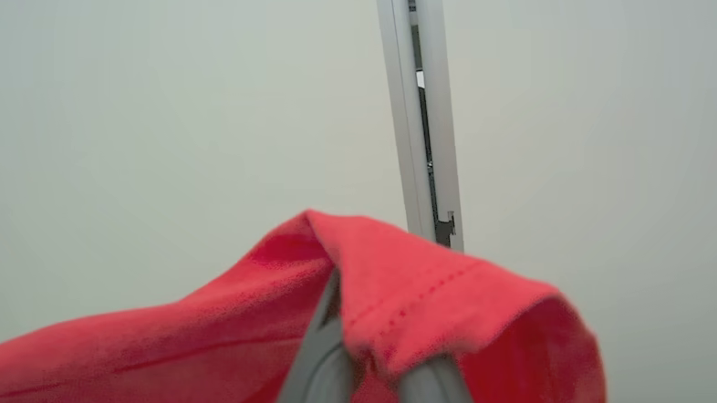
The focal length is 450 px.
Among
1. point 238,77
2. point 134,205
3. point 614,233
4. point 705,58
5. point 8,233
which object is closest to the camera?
point 705,58

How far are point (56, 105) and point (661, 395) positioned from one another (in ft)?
3.38

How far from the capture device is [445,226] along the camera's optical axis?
62.5 centimetres

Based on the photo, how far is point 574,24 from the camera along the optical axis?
0.51 m

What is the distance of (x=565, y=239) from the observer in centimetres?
57.0

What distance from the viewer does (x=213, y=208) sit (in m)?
0.72

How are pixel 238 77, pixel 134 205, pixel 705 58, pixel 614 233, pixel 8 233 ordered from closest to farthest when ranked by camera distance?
1. pixel 705 58
2. pixel 614 233
3. pixel 238 77
4. pixel 134 205
5. pixel 8 233

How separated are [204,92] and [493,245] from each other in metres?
0.47

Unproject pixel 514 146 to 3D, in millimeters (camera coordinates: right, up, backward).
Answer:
(198, 71, -566)

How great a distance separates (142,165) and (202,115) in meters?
0.15

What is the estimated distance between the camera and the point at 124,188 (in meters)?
0.77

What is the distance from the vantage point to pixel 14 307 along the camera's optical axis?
94.6 centimetres

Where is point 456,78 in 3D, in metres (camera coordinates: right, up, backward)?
(0.124, 0.155, -0.569)

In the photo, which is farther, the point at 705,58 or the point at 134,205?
the point at 134,205

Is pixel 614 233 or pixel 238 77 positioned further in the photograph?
pixel 238 77

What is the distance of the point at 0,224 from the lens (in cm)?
88.3

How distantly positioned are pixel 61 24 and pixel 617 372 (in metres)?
0.97

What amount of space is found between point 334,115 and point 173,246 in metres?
0.37

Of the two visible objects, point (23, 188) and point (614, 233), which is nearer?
point (614, 233)

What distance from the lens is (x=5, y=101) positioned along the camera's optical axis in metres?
0.80

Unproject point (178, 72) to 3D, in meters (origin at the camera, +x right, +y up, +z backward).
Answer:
(-0.263, 0.189, -0.680)

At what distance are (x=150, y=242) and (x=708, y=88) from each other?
82.7 centimetres

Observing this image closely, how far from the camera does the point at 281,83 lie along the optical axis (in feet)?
2.08
